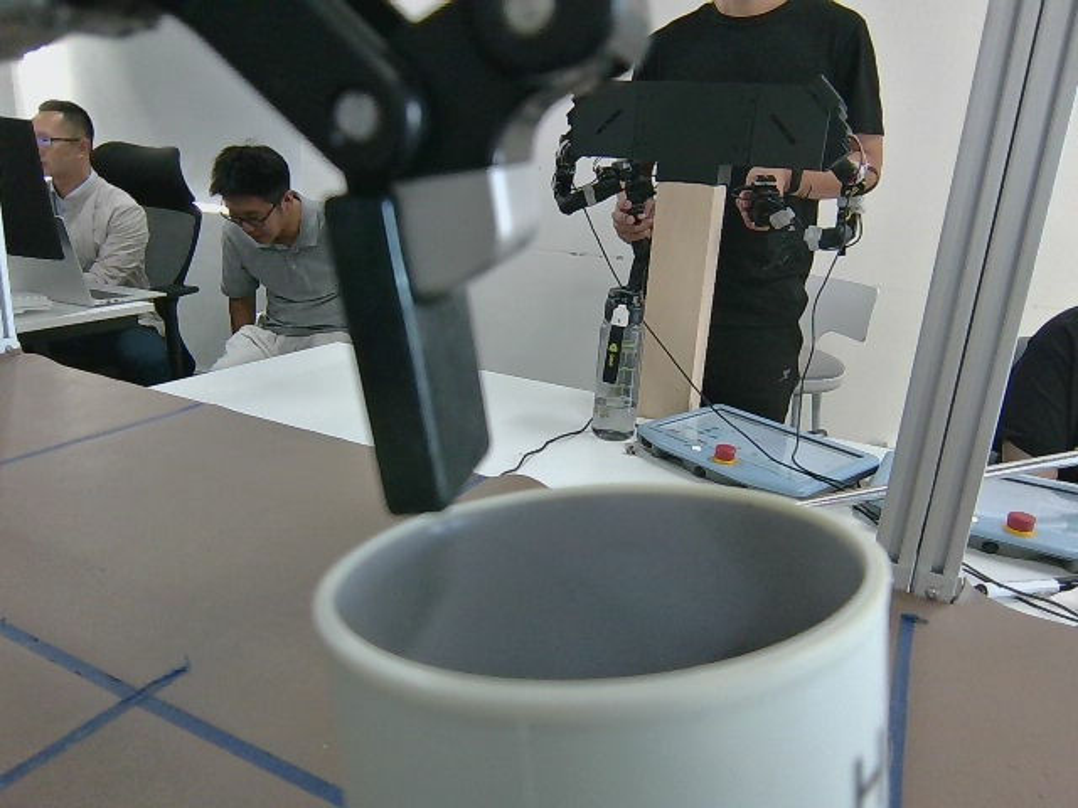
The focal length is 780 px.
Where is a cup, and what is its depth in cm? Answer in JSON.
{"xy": [612, 647], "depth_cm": 17.2}
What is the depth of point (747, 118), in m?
1.182
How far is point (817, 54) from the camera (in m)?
1.464
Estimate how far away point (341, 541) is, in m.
0.646
